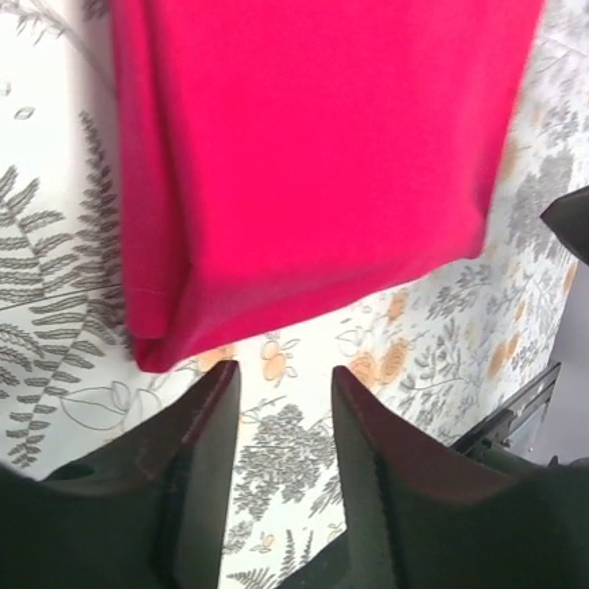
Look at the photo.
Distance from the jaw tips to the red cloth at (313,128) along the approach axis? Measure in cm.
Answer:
About 6.5 cm
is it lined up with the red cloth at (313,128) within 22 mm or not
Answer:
No
